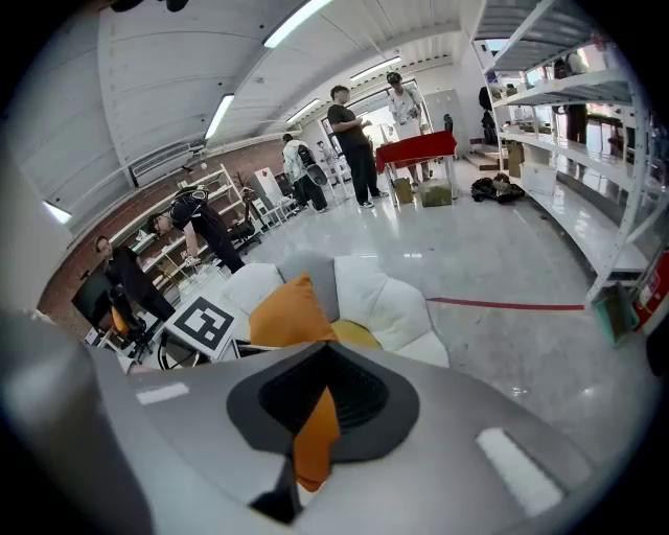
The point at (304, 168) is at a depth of 255 cm.
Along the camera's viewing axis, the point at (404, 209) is 171 cm out.
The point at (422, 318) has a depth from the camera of 46 cm.
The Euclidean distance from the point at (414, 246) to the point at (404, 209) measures 79 cm.
